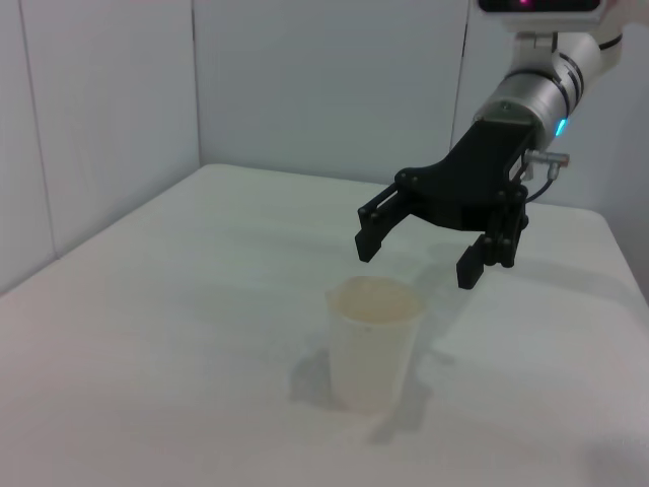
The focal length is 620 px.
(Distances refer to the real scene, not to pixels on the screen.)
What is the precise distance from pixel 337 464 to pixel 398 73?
612 millimetres

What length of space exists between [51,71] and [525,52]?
0.437 meters

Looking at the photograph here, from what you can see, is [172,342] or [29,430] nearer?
[29,430]

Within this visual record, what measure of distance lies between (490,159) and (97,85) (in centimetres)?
46.8

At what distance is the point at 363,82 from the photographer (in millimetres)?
884

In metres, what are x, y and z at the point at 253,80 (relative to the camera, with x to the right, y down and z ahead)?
(-0.096, -0.245, 0.915)

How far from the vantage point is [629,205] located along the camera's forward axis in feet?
2.858

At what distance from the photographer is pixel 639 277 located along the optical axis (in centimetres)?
88.4

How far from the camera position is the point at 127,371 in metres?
0.476

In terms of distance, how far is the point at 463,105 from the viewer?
2.847 feet

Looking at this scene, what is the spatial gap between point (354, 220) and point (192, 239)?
0.212 metres

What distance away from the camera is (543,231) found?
80.6cm

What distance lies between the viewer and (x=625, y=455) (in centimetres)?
42.9

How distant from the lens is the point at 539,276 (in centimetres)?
68.2

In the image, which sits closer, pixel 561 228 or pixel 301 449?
pixel 301 449

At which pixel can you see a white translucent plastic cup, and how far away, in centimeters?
(374, 346), 41.2 centimeters

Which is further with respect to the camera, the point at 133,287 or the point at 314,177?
the point at 314,177

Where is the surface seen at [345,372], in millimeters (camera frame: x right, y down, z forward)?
(19, 88, 429)
